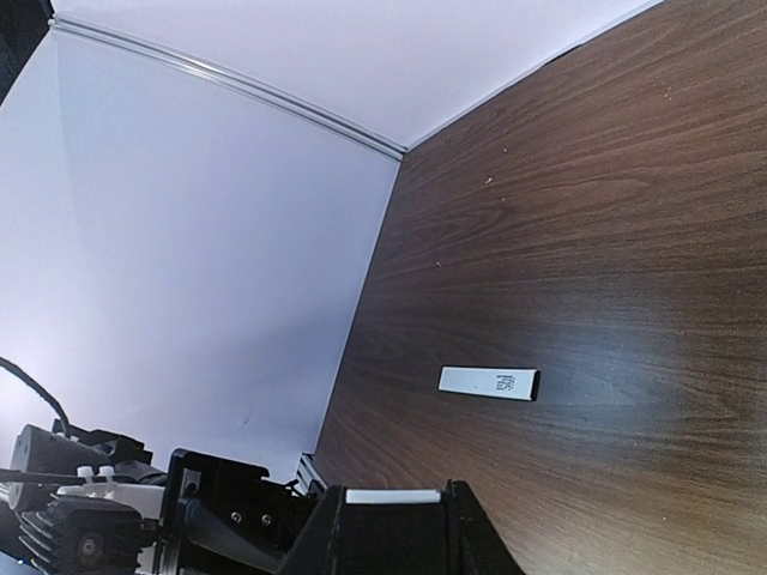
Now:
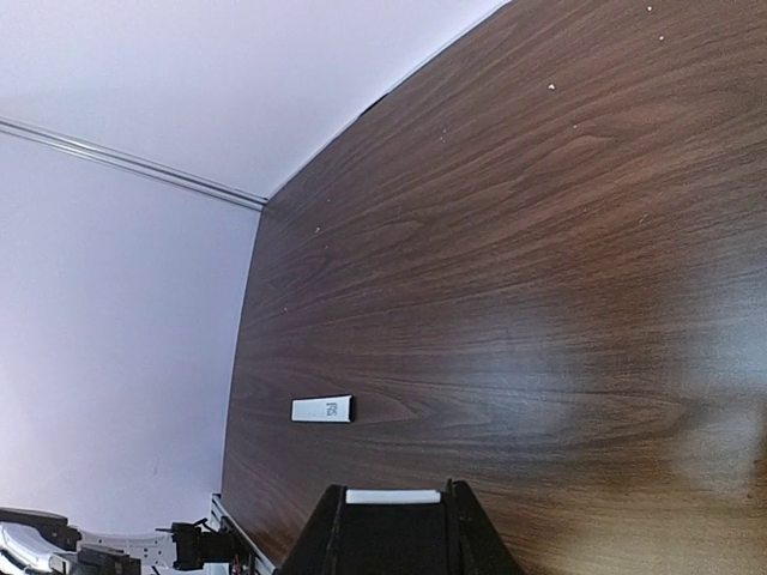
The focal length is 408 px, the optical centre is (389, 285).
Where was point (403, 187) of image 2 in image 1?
[617, 142]
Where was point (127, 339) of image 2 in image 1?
[238, 276]
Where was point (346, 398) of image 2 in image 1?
[530, 372]
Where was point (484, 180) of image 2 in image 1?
[729, 146]
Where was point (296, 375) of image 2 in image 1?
[449, 338]
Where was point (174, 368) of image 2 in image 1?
[286, 313]
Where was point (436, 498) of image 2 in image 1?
on the gripper
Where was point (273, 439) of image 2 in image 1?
[404, 407]
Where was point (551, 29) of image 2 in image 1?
out of view
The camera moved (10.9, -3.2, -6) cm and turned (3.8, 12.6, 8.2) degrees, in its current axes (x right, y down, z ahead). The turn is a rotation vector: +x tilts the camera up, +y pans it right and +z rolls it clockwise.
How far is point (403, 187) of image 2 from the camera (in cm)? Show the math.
Same point in image 1: (617, 142)
Lens distortion: too large to triangulate
Estimated depth ≈ 45.0 cm
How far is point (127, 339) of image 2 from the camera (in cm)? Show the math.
Same point in image 1: (238, 276)
Lens distortion: too large to triangulate
Estimated depth ≈ 75.4 cm
